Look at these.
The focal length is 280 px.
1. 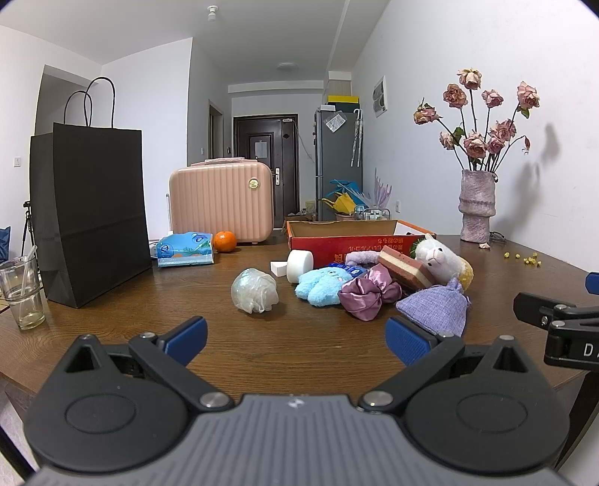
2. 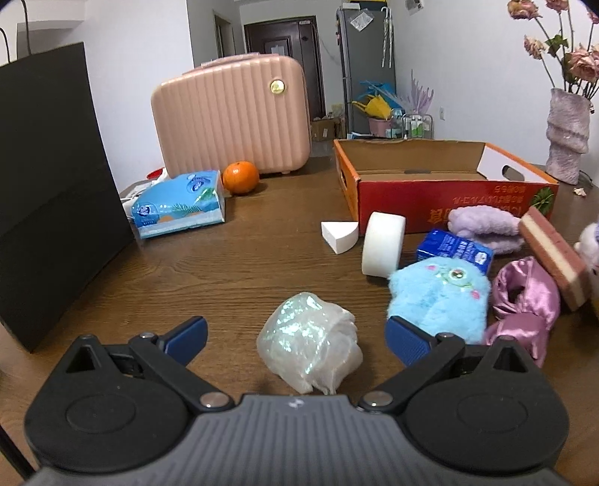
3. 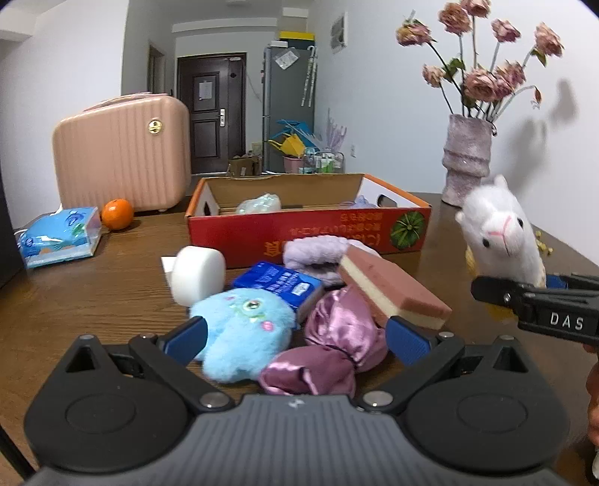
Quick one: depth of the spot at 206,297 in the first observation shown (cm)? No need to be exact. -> 45
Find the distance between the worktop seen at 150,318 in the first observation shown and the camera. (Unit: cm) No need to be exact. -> 37
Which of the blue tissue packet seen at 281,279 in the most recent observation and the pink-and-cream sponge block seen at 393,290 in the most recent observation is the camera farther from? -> blue tissue packet
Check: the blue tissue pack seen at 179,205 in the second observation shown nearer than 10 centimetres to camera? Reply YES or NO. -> NO
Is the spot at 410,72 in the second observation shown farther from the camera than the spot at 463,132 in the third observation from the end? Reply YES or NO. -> YES
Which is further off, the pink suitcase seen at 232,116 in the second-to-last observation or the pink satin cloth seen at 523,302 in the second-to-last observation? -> pink suitcase
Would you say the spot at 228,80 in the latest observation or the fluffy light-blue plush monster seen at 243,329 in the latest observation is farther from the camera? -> spot at 228,80 in the latest observation
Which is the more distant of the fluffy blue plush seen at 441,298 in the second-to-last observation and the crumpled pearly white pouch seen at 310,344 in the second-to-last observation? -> fluffy blue plush
